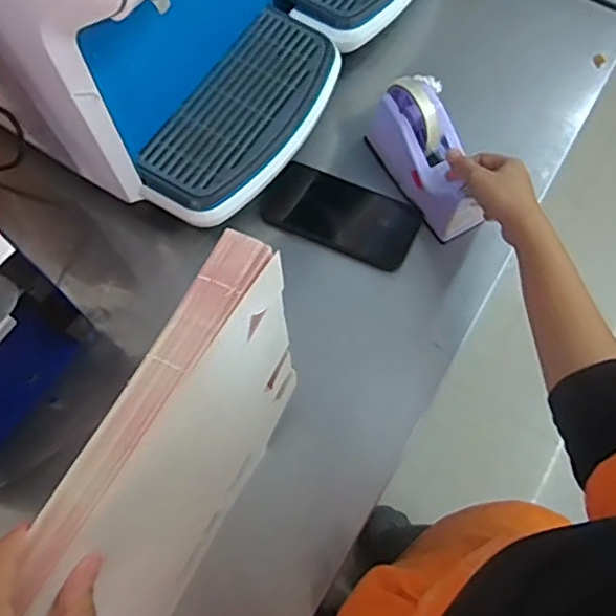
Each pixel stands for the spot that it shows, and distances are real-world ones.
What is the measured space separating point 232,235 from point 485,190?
34.1cm

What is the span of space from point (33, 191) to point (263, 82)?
0.317m

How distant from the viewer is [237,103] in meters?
0.681

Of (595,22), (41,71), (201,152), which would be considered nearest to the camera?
(41,71)

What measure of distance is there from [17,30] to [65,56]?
0.033 m

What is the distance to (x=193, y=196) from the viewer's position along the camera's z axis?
646mm

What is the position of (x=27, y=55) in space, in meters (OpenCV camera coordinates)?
(-0.204, -0.184, 0.469)

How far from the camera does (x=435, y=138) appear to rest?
665 mm

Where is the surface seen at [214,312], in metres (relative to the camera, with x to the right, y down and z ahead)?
(-0.046, 0.002, 0.314)

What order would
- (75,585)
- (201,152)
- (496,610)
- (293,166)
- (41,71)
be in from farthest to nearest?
(293,166), (201,152), (41,71), (496,610), (75,585)

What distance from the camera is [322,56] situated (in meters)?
0.702

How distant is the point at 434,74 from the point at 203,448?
547 mm

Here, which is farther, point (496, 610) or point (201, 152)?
point (201, 152)

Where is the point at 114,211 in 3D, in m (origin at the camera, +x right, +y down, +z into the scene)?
(-0.228, -0.115, 0.760)

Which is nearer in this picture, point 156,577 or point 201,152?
point 156,577

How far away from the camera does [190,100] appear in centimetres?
68.4

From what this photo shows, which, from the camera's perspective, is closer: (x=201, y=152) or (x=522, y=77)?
(x=201, y=152)

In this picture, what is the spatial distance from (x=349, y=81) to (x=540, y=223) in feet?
1.130

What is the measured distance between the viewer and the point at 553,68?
80.9cm

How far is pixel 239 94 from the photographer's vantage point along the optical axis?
68.5 centimetres

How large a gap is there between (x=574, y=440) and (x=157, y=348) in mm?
356

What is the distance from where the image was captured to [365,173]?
29.71 inches

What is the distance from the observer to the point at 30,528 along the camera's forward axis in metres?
0.278
